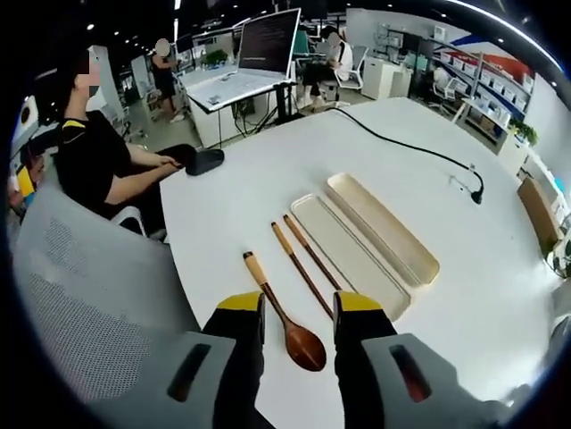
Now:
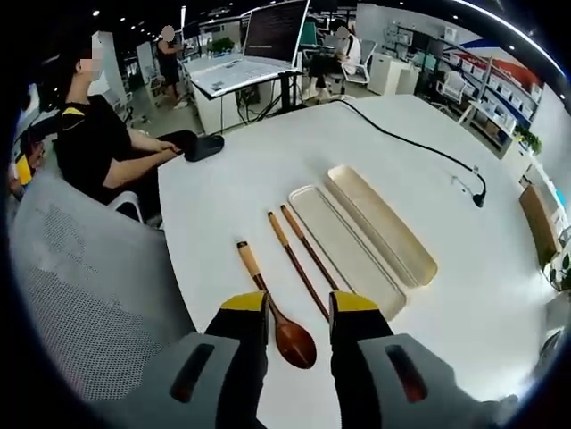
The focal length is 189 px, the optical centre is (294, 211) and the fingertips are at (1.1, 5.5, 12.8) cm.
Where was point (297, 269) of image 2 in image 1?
[303, 276]
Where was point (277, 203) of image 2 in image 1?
[279, 213]
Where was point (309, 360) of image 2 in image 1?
[319, 363]
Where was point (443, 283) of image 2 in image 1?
[446, 281]
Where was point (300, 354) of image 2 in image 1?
[310, 357]
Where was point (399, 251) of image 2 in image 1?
[400, 252]
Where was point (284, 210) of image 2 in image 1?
[286, 219]
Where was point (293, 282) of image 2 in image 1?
[300, 289]
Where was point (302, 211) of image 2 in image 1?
[304, 219]
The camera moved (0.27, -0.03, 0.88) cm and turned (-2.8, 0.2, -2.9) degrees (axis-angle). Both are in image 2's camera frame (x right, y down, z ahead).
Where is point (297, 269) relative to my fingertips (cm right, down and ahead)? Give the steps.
In image 1: (303, 276)
Lens distortion: small
Without the rotation = (303, 276) rotated by (2.8, -0.2, 2.9) degrees = (299, 266)
Parallax in y = 266 - 269 = -3 px, too small to triangulate
Estimated depth ~ 24.0 cm
Right of the camera ~ 0.4 cm
Down from the camera ~ 7.6 cm
From the fingertips = (right, down, depth) - fingertips = (0.4, 7.6, 24.0) - (1.1, 5.5, 12.8) = (-0.7, 2.1, 11.2) cm
Between the fingers? no
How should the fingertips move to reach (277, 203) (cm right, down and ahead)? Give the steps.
In image 1: (279, 213)
Lens distortion: small
Without the rotation = (279, 213) rotated by (2.8, -0.2, 2.9) degrees = (278, 203)
Parallax in x = 278 - 277 = 1 px, too small to triangulate
Estimated depth ~ 30.7 cm
Right of the camera = (x - centre x) * depth / focal length = (277 - 294) * 30.7 / 189 = -2.8 cm
Down from the camera = (y - centre y) * depth / focal length = (203 - 211) * 30.7 / 189 = -1.3 cm
From the fingertips = (right, down, depth) - fingertips = (-2.8, -1.3, 30.7) - (1.1, 5.5, 12.8) = (-3.9, -6.8, 17.9) cm
Between the fingers? no
